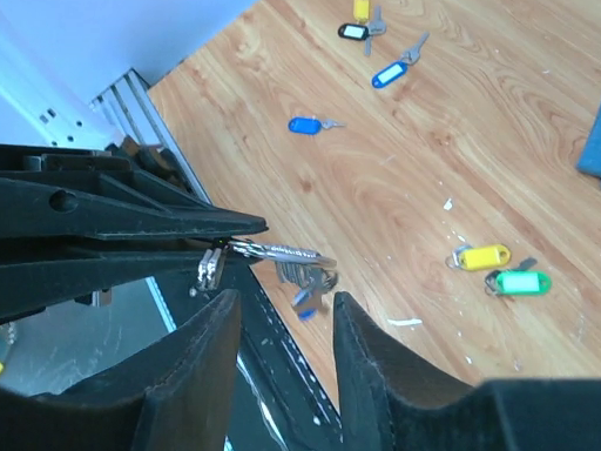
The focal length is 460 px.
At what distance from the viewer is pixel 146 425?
0.195 feet

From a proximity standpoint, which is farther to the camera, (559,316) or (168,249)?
(559,316)

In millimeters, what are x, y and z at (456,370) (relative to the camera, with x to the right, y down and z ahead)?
(151, 141, 436)

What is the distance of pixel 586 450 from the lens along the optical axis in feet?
0.097

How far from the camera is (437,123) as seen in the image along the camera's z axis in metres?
0.545

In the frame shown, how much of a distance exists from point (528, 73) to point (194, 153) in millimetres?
449

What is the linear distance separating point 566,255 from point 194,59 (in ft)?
2.009

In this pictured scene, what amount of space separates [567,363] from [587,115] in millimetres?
262

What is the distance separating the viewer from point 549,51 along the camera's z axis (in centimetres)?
52.7

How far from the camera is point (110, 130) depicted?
0.494m

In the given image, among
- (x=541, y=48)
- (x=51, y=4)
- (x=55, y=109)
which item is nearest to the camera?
(x=55, y=109)

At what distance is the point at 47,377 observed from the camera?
613mm

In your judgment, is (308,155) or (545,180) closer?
(545,180)

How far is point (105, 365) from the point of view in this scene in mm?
585

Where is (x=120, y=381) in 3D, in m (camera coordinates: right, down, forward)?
(-0.030, 0.026, 0.075)

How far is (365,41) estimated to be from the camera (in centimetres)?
63.4

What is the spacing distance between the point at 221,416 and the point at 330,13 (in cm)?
67.3

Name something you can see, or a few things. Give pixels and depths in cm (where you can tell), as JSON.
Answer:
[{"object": "blue tag", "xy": [309, 298]}, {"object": "green tag", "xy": [519, 282], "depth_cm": 43.7}, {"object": "keyring", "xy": [270, 249]}, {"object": "yellow tag", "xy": [484, 256], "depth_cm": 46.1}]
